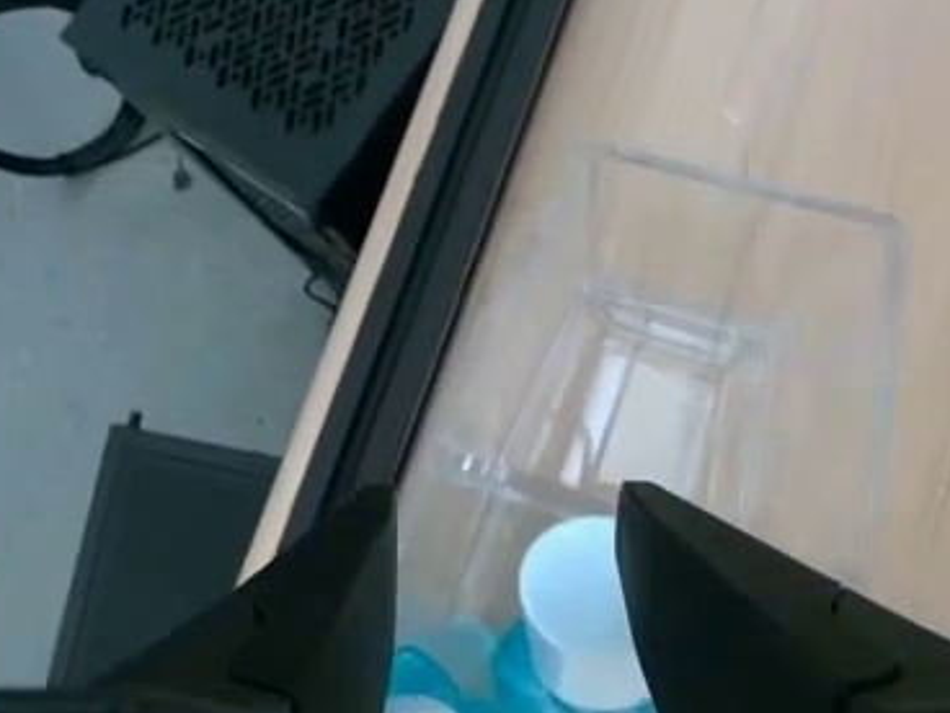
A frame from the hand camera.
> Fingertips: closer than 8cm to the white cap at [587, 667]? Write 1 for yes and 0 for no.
1
